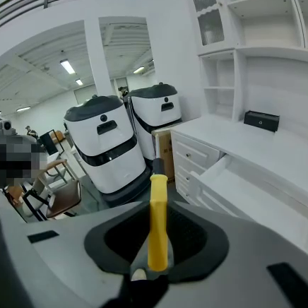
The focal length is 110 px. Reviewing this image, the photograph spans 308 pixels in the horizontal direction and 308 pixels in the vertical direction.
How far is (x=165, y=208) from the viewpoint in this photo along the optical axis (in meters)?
0.10

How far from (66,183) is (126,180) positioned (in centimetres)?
142.6

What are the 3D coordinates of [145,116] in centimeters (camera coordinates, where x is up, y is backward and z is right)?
(38.5, -105.3, -8.5)

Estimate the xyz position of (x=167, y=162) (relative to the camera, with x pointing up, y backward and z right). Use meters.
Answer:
(-0.086, -1.022, 0.133)

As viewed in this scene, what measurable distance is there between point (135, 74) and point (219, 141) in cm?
503.8

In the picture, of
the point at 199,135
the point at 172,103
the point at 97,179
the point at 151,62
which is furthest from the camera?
the point at 151,62

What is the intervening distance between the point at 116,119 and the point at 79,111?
280 mm

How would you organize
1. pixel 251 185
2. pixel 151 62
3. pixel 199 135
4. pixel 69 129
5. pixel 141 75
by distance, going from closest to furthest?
1. pixel 251 185
2. pixel 199 135
3. pixel 69 129
4. pixel 151 62
5. pixel 141 75

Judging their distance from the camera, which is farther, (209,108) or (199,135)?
(209,108)

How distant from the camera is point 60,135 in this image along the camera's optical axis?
3.53 m

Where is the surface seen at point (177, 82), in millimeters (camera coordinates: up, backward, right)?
(904, -1187, 293)

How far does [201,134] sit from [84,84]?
5231 millimetres

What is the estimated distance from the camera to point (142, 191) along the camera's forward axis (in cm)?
121.0

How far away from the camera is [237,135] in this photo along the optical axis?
0.49 metres

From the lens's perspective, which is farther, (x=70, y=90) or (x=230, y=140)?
(x=70, y=90)

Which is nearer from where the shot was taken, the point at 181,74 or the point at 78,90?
the point at 181,74

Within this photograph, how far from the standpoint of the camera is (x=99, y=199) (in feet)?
4.01

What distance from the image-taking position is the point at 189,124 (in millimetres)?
722

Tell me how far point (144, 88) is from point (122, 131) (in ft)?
1.69

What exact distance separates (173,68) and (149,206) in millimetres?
1534

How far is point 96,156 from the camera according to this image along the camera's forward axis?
0.80 meters

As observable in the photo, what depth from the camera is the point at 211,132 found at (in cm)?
57.0

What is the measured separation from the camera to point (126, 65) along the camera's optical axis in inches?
139.61
